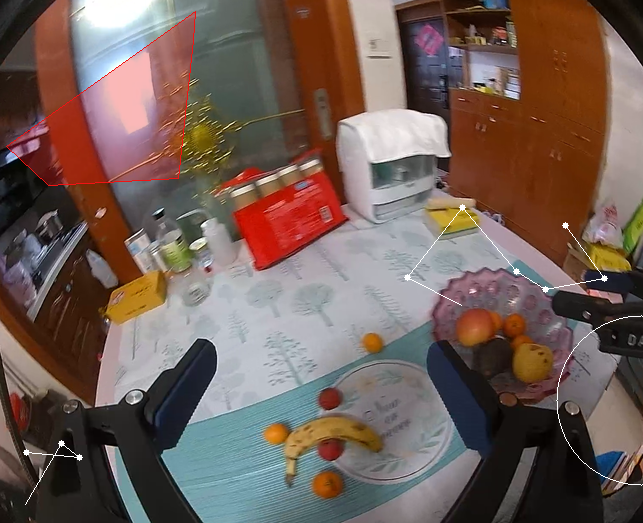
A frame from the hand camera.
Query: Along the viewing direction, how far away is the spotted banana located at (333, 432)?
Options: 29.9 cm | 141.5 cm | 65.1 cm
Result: 29.9 cm
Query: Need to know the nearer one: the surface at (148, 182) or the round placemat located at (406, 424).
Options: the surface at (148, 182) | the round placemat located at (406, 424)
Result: the round placemat located at (406, 424)
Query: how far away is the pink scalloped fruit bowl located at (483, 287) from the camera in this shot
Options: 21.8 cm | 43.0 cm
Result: 43.0 cm
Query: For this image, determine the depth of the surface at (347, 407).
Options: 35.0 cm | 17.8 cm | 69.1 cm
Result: 35.0 cm
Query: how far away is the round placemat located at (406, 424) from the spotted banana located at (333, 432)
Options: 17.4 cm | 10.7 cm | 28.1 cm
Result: 10.7 cm
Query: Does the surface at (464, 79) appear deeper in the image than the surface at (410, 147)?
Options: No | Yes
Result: Yes
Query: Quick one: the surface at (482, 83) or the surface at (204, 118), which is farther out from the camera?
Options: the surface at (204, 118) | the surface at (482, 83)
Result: the surface at (482, 83)
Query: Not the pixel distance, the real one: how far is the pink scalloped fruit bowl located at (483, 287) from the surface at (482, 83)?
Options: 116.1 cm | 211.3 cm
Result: 211.3 cm
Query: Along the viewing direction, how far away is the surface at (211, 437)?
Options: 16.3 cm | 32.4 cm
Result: 32.4 cm
